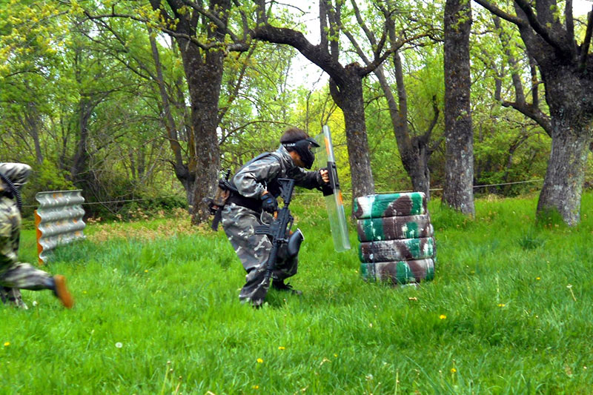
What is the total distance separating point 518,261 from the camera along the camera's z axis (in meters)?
6.03

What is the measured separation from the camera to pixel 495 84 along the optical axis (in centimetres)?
1839

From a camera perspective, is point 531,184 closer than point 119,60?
No

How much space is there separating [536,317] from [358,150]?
798 centimetres

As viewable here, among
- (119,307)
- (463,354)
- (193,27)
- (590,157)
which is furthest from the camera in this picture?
(590,157)

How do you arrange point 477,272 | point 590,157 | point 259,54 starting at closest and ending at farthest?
point 477,272, point 259,54, point 590,157

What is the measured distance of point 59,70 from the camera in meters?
16.7

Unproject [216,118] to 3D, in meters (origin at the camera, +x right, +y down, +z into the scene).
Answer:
(-1.93, -1.88, 11.88)

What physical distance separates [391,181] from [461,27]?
20529mm

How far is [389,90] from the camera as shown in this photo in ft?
60.7

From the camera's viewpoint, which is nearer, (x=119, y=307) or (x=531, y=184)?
(x=119, y=307)

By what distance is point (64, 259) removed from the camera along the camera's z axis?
739 cm

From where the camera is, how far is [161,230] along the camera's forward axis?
10.5 metres

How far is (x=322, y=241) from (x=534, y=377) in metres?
6.11

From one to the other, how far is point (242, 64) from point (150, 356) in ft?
37.2

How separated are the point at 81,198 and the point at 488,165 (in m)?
24.1

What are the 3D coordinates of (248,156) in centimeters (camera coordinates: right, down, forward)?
(-192, -164, 1988)

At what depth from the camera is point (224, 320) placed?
426cm

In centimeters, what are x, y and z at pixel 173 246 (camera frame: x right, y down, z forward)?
(-195, 77, 782)

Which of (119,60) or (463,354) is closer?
(463,354)

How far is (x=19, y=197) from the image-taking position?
15.0ft

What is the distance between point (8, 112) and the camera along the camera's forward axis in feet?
52.1

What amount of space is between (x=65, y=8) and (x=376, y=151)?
69.4 ft
